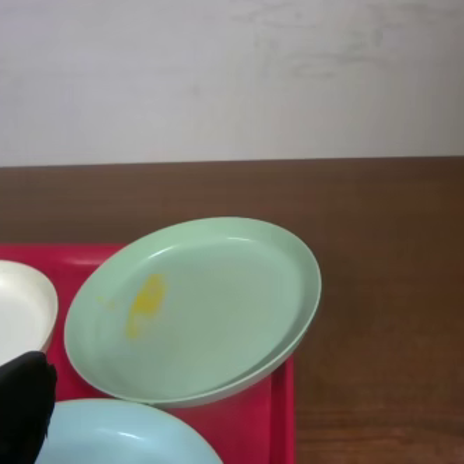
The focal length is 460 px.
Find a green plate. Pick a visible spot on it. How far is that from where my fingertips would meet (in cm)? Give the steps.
Where the fingertips would meet: pixel (266, 377), depth ≈ 9.5 cm
Green plate: pixel (192, 310), depth ≈ 34.8 cm
Forward = object depth - fingertip depth = 34.8 - 9.5 = 25.3 cm
Right of the fingertips ≈ -5.7 cm
Down from the fingertips ≈ 4.2 cm
Distance = √(forward² + right² + down²) = √(25.3² + (-5.7)² + 4.2²) = 26.3 cm
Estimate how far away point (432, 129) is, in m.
0.62
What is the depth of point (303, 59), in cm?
57.0
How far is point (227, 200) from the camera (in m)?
0.53
